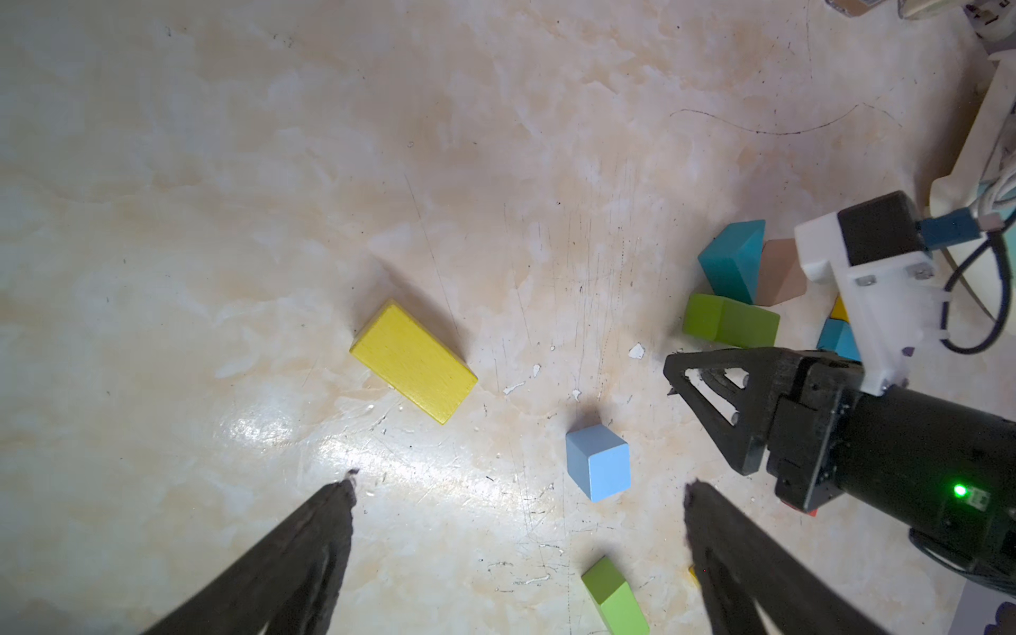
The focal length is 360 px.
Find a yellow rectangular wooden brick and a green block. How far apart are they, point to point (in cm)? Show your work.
Yellow rectangular wooden brick: at (397, 349), depth ~ 17.2 cm
Green block: at (725, 320), depth ~ 24.6 cm
Difference in the image plane ~ 20.4 cm
Depth difference = 24.6 - 17.2 = 7.4 cm
Distance = sqrt(difference in the image plane**2 + depth difference**2) = sqrt(20.4**2 + 7.4**2) = 21.7 cm
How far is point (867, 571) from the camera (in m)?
0.393
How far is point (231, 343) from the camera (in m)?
0.174
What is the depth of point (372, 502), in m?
0.205
